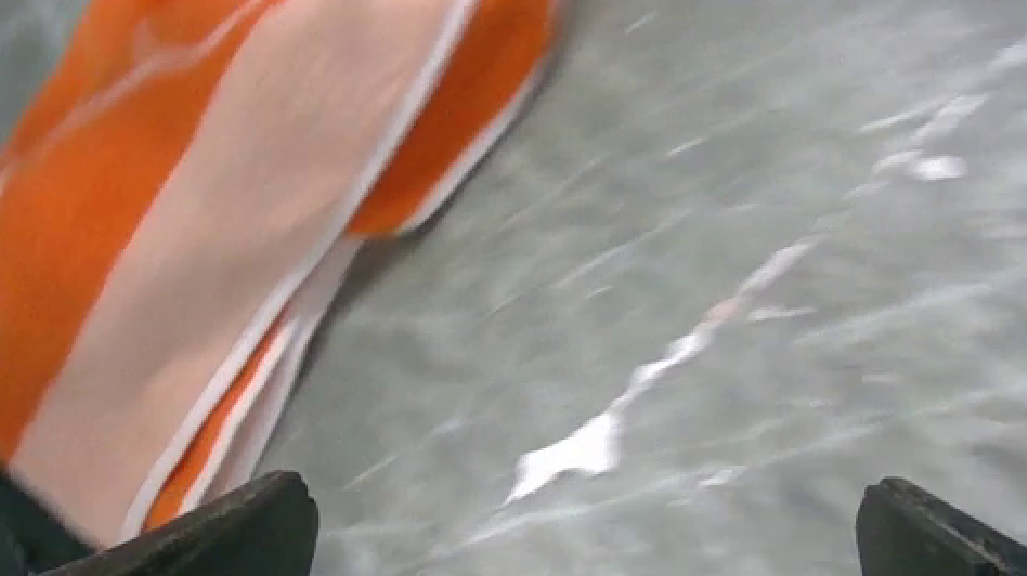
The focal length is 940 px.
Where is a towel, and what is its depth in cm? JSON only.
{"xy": [226, 152], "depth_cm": 27.1}
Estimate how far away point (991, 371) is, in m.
0.242
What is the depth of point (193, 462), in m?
0.304
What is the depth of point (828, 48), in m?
0.274
